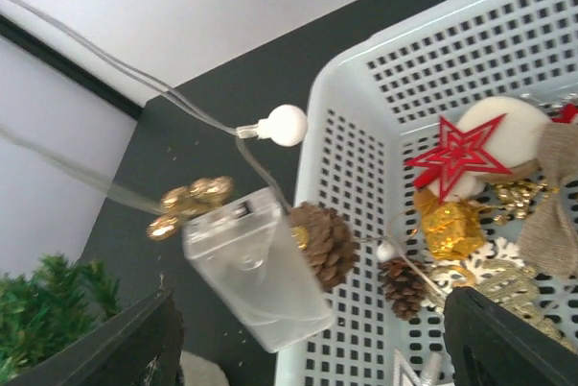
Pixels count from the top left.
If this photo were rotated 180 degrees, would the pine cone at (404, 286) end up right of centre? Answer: no
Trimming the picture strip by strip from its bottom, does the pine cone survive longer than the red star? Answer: no
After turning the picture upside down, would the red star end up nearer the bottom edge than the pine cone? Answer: yes
